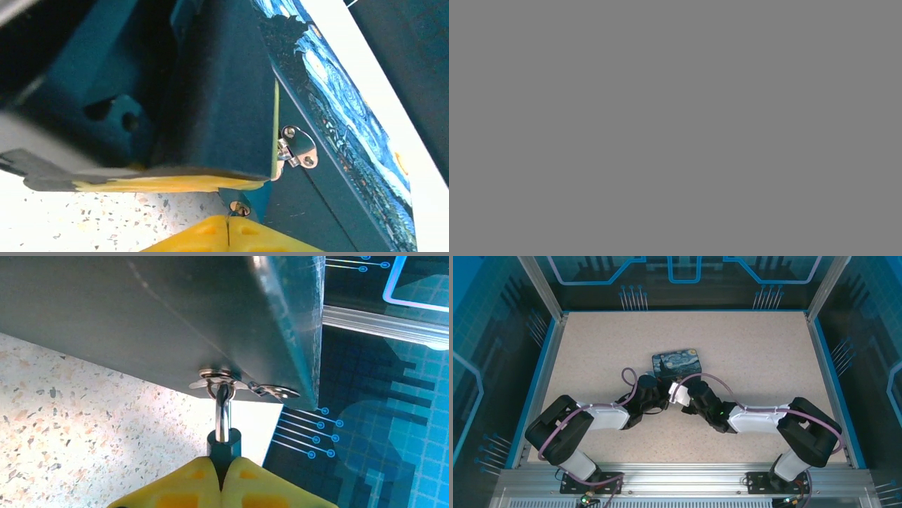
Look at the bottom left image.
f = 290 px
What would it take, sideways and vertically, for the arm to point at the padlock at (224, 446)? No need to be exact.
=> 0 centimeters to the right, 1 centimeter up
